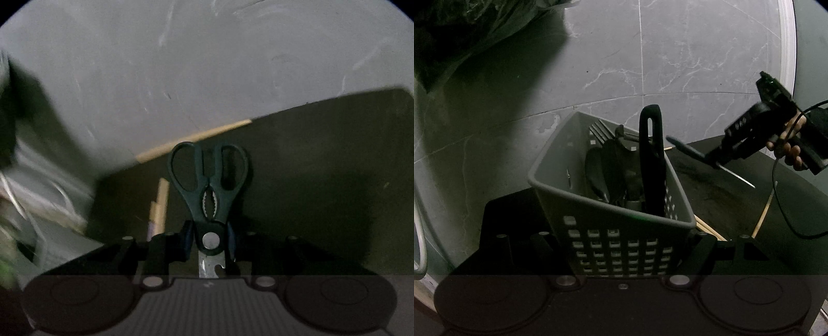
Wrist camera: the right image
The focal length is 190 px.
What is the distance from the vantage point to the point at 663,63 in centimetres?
36.4

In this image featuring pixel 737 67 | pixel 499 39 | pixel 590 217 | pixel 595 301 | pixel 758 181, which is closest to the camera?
pixel 595 301

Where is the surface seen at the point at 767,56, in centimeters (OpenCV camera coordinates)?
(58.3, -50.4, 51.3)

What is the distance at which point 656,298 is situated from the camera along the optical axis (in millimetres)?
48

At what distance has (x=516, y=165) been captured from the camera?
1.087ft

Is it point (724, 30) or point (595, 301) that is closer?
point (595, 301)

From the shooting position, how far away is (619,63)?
1.067 ft

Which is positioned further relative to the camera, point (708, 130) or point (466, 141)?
point (708, 130)

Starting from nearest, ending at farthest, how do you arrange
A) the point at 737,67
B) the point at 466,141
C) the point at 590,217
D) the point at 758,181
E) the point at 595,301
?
1. the point at 595,301
2. the point at 590,217
3. the point at 466,141
4. the point at 758,181
5. the point at 737,67

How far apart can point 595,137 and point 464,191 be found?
32.3cm

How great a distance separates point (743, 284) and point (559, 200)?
8.1cm

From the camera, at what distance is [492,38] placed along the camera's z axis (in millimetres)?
141

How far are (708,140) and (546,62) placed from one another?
0.47 meters

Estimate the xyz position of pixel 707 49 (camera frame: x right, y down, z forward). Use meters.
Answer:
(0.212, -0.339, 0.389)

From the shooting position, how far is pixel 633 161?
16.6 centimetres

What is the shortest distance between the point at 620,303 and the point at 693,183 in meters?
0.34

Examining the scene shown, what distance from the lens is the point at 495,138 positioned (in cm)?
28.5

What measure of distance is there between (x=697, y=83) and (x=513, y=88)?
1.376ft

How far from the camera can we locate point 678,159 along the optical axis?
1.428 feet

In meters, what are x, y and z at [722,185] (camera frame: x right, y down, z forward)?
(0.187, 0.013, 0.345)

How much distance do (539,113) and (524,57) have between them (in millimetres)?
109

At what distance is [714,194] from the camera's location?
0.33 metres

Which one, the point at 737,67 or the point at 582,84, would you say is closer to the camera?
the point at 582,84
